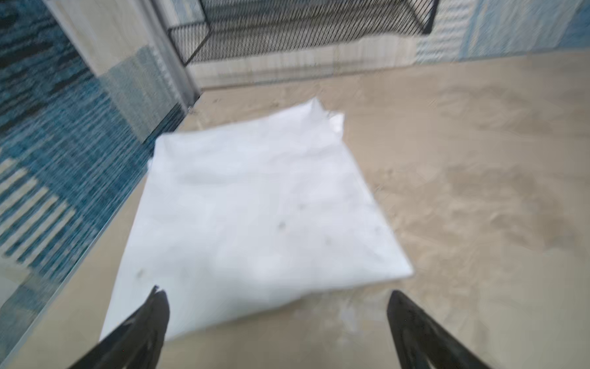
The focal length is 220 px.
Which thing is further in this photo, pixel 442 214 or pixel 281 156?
pixel 281 156

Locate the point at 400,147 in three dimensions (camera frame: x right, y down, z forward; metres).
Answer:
(0.119, -0.040, 0.260)

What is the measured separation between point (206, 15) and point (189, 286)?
0.404 m

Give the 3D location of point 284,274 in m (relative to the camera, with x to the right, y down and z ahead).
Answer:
(-0.009, 0.063, 0.169)

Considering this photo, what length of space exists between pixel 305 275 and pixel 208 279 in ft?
0.262

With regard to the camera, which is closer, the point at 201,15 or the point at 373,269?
the point at 373,269

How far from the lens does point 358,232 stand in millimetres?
184

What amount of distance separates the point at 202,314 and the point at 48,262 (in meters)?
0.213

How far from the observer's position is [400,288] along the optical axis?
17.0 cm

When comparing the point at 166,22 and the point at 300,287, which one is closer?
the point at 300,287

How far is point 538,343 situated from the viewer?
0.145m

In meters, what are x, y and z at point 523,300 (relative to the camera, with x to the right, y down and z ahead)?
(0.146, 0.069, 0.158)

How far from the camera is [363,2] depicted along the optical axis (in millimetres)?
335

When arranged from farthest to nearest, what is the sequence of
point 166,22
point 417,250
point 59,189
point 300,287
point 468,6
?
point 166,22 > point 468,6 > point 59,189 > point 417,250 > point 300,287

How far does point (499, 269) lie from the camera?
171mm

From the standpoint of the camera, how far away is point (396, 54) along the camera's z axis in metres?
0.385

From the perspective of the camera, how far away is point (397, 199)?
218 millimetres

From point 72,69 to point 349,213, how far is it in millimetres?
359

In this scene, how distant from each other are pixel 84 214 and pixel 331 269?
12.33 inches

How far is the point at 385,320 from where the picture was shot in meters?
0.159

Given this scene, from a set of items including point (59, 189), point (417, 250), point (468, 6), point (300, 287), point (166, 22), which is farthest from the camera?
point (166, 22)

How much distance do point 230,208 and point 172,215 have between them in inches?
2.37

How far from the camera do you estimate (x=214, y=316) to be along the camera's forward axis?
16.9cm
